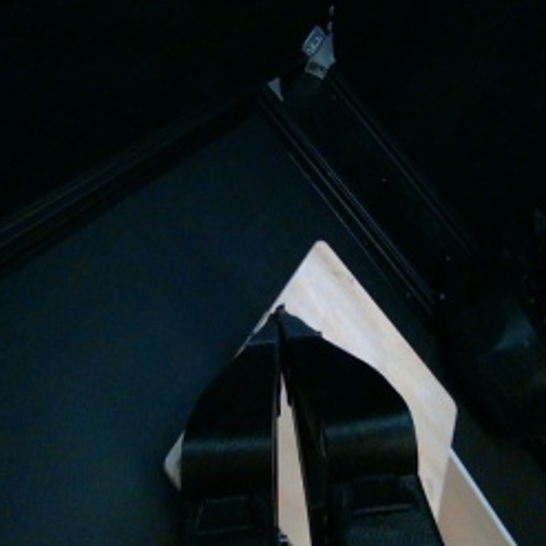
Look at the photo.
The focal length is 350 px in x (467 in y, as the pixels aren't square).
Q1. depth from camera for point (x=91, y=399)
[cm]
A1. 28 centimeters

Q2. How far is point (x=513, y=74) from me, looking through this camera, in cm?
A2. 50 centimeters

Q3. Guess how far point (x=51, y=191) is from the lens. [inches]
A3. 12 inches

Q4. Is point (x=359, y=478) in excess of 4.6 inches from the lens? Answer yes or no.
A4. no

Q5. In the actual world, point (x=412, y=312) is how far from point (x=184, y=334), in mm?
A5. 337 millimeters

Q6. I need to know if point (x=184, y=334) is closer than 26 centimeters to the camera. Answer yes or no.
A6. no

